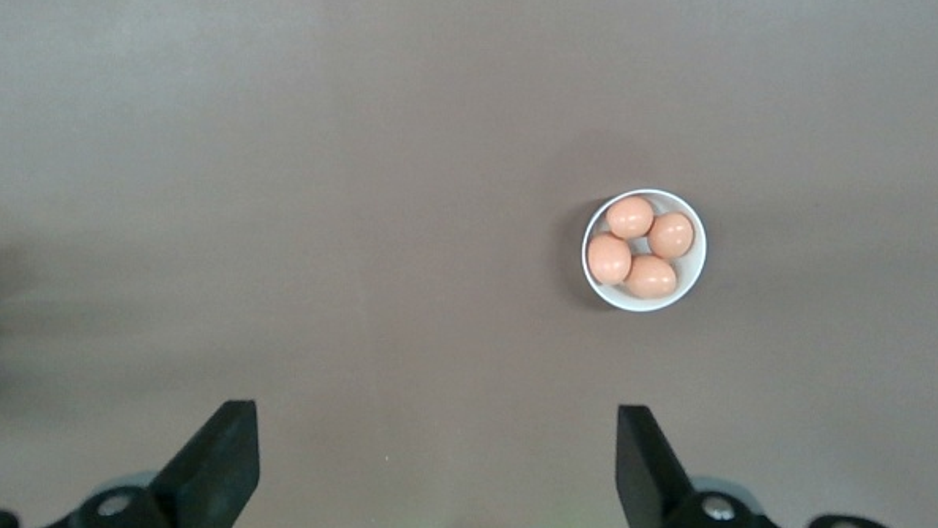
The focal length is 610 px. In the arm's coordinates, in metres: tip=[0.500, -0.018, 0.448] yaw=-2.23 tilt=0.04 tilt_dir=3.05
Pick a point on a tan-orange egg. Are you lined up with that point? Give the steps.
Tan-orange egg: pixel (654, 275)
Going straight down, the gripper lands at: (458, 189)
Error right in the image: about 0.181 m
Error up in the image: about -0.076 m
Image right, in the arm's axes = (cos(yaw), sin(yaw)) = (cos(-2.23), sin(-2.23)) = (-0.612, -0.790)
Image up, in the arm's axes = (-sin(yaw), cos(yaw)) = (0.790, -0.612)
Move = error right * image right + error up * image up = 0.181 * (-0.612, -0.790) + (-0.076) * (0.790, -0.612) = (-0.171, -0.096) m
New position = tip + move = (0.500, -0.018) + (-0.171, -0.096) = (0.329, -0.114) m
Length of the move = sqrt((-0.171)^2 + (-0.096)^2) = 0.196 m
Lined up (within 0.02 m)? 0.196 >= 0.02, so no
